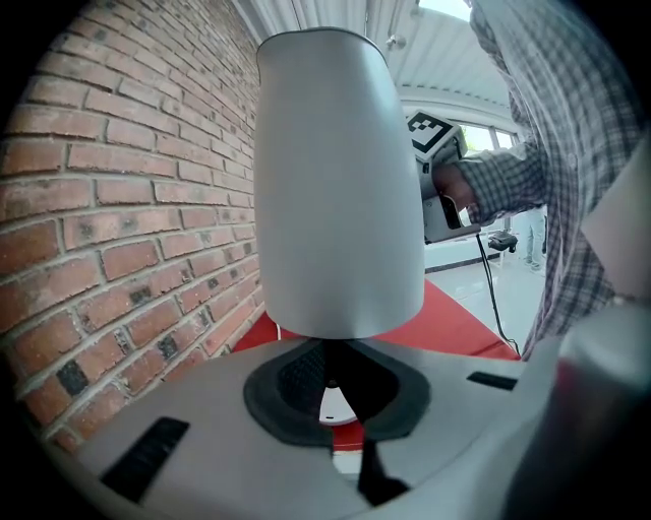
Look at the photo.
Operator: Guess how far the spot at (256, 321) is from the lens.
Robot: 46.1 centimeters
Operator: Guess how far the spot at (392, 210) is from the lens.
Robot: 7.3 centimeters
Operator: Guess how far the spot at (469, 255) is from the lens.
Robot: 215.5 centimeters
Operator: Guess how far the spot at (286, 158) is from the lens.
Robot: 6.9 centimeters
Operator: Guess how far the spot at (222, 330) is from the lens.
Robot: 32.5 centimeters
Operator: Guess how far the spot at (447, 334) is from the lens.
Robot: 25.4 centimeters
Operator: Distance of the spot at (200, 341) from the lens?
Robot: 25.6 centimeters
